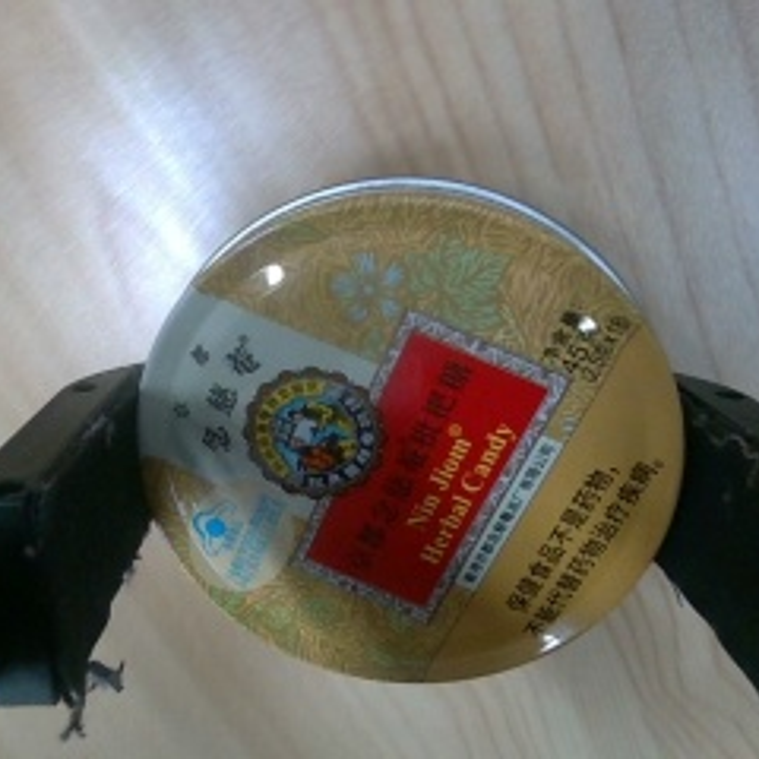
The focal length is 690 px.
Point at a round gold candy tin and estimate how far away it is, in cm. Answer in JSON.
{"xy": [412, 447], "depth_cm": 8.2}
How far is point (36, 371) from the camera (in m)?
0.131
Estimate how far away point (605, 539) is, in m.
0.084
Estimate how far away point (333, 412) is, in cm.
8.2
